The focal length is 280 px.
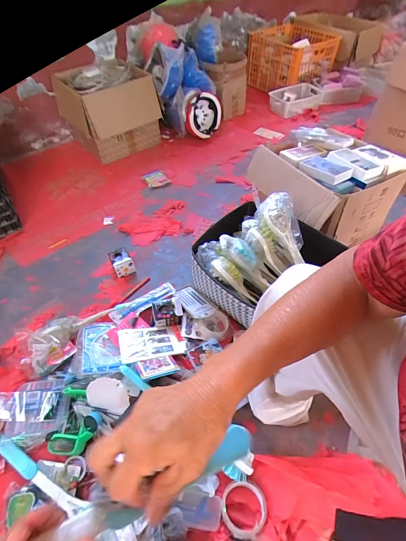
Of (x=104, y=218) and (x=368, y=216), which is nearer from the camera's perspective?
(x=368, y=216)

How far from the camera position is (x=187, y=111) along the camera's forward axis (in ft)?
4.429

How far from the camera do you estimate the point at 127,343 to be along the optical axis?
2.362ft

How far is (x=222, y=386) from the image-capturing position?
0.772 feet

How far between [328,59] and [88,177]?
173.7 cm

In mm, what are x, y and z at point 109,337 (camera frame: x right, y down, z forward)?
(-256, 186, 765)

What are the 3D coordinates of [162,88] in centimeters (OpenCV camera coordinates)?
(-19.2, -86.9, 132.9)

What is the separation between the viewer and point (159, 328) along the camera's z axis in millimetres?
781

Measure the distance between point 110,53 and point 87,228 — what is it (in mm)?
914

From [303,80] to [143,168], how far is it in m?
1.257

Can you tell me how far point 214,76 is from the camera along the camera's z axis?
144.6 cm

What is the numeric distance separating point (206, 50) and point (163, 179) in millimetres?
738

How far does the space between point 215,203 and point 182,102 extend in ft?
1.795

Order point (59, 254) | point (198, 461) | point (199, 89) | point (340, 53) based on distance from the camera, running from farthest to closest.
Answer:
1. point (340, 53)
2. point (199, 89)
3. point (59, 254)
4. point (198, 461)

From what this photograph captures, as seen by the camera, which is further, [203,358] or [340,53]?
[340,53]

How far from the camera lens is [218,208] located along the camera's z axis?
1161 mm

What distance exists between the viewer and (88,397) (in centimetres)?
65.5

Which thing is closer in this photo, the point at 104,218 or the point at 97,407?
the point at 97,407

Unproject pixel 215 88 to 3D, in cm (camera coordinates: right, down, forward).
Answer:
(6.7, -93.7, 143.2)

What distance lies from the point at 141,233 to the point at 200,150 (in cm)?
61.7

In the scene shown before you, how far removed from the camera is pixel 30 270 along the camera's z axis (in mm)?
1000

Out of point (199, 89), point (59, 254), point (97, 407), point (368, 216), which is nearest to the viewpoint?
point (97, 407)

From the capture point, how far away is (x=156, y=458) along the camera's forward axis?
0.206 metres
